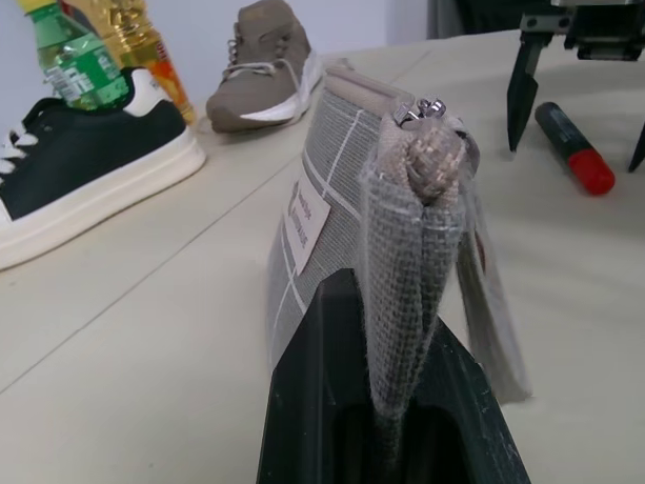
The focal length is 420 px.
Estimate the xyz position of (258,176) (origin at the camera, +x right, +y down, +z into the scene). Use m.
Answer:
(-0.061, -0.063, 0.394)

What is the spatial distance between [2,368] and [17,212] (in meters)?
0.17

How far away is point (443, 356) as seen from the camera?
0.06m

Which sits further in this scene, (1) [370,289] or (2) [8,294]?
(2) [8,294]

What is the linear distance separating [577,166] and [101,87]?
15.72 inches

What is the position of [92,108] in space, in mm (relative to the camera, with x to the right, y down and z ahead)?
(-218, -126, 388)

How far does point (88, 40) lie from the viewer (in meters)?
0.38

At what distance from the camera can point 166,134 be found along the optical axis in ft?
1.36

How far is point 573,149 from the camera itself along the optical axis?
0.27 m

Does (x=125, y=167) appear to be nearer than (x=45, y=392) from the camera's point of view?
No

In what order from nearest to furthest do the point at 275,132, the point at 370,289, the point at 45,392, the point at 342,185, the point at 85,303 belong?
the point at 370,289 → the point at 342,185 → the point at 45,392 → the point at 85,303 → the point at 275,132

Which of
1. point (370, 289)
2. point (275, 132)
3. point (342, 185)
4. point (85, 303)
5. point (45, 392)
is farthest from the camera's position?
point (275, 132)

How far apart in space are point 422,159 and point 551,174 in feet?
0.84

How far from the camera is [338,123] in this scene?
0.13 metres

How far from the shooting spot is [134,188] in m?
0.41

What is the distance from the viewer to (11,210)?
0.36 meters

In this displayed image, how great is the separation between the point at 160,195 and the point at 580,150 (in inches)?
14.44

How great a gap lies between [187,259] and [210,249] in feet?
0.06

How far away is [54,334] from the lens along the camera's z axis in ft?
0.87

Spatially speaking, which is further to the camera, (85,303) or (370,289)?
(85,303)

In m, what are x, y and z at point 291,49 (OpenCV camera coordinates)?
(-0.038, -0.239, 0.515)

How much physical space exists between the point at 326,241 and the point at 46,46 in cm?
38.3

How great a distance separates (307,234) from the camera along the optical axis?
0.15 m
